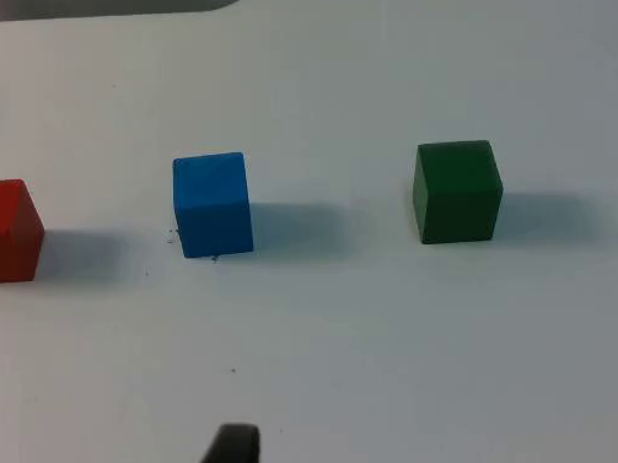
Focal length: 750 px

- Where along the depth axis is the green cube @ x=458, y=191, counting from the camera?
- 19.2 inches
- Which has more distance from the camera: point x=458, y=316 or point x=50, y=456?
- point x=458, y=316
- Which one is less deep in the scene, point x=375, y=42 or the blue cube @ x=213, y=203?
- the blue cube @ x=213, y=203
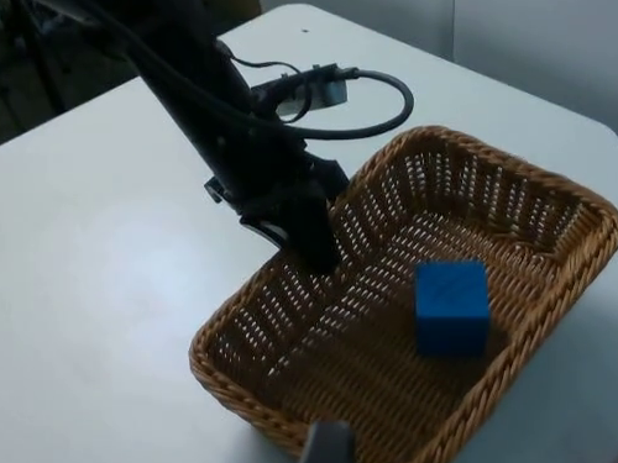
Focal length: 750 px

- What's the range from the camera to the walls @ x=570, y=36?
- 32.1 inches
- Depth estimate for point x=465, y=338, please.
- 21.3 inches
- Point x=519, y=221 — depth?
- 24.7 inches
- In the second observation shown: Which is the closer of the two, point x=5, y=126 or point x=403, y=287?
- point x=403, y=287
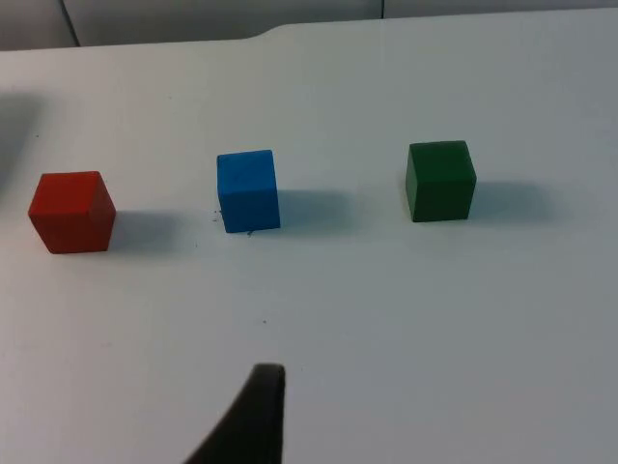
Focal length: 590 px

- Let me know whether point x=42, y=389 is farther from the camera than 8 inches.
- yes
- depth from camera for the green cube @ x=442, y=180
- 19.0 inches
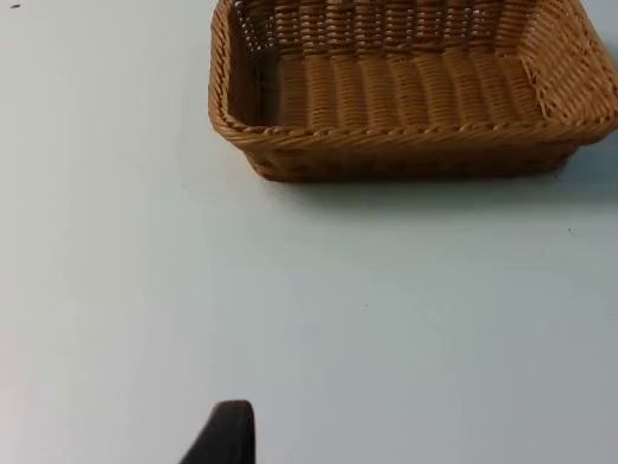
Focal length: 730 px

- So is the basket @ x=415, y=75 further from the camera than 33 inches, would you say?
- no
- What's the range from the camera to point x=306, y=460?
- 16.2 inches
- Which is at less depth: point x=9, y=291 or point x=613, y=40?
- point x=9, y=291
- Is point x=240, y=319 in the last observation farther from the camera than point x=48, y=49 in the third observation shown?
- no
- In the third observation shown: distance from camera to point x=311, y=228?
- 20.6 inches
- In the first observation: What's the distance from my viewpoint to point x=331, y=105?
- 25.1 inches
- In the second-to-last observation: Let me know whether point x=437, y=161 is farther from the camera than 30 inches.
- no
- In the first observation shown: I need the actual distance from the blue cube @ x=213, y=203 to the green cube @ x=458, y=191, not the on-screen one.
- 6.2 inches
